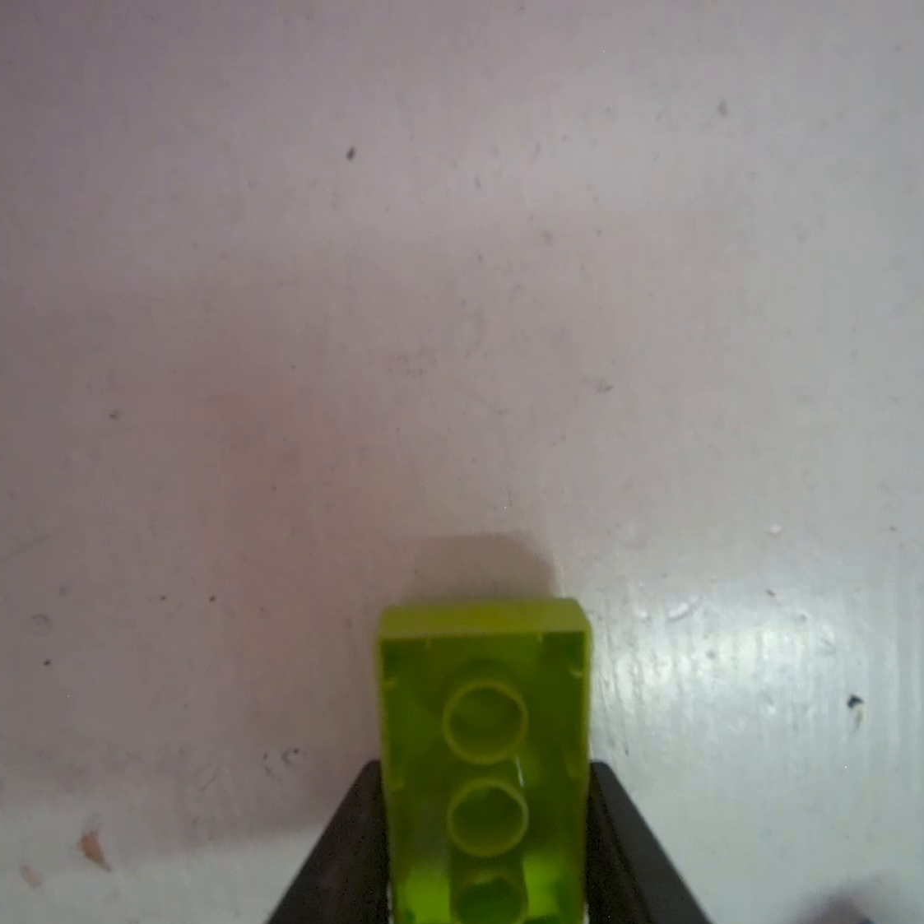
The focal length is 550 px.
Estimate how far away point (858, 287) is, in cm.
8.4
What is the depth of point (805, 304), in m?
0.084
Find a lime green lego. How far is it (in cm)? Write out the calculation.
Location: (485, 769)
Opposite edges: (383, 793), (587, 793)
Span in pixels = 587 - 383 = 204 px
True span ≈ 2.9 cm
Depth = focal length * true span / span in pixels = 550 * 2.9 / 204 = 7.8 cm
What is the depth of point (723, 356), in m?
0.085
